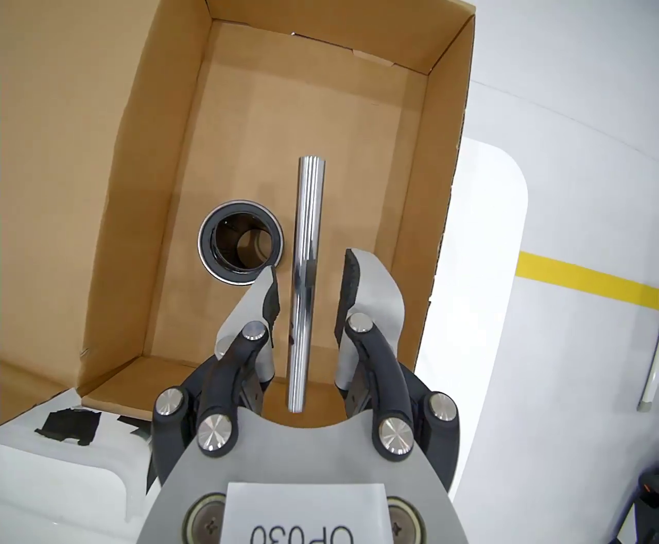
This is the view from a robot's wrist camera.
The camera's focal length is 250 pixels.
The camera sees the short black sleeve at (240, 249) at a depth of 8.3 in.
The scene depth at the bright steel rod at (306, 278) is 5.1 in.
From the lens, the spot at pixel (91, 34) is about 5.7 in away.
Going straight from the short black sleeve at (240, 249) to the spot at pixel (91, 34) covers 6.6 in.
The depth of the spot at pixel (49, 232) is 5.9 in.
